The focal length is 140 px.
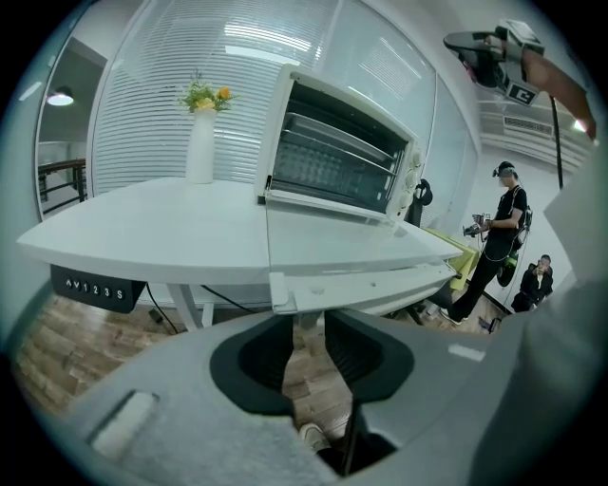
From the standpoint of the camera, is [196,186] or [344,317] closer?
[344,317]

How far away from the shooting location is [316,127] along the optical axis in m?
0.25

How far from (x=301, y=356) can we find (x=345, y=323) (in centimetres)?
89.2

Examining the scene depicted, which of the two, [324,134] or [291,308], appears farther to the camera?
[324,134]

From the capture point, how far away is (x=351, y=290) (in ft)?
0.35

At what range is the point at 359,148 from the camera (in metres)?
0.30

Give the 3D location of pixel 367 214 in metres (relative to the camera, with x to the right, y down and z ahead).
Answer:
(0.151, -0.063, 0.330)

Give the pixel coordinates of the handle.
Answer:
(361, 286)

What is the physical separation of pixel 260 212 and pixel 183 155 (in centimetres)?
58.9

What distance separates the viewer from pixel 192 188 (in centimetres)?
31.3

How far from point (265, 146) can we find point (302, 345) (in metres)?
0.98

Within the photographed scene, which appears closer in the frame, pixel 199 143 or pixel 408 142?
pixel 408 142

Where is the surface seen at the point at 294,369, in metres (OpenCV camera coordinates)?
(-0.061, 0.710, 0.627)

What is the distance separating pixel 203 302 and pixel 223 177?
72.8 cm

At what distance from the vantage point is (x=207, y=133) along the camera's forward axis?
32.5 cm

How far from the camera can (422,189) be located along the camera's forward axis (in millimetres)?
929

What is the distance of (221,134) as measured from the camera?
0.48 meters

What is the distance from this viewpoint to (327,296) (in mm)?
100
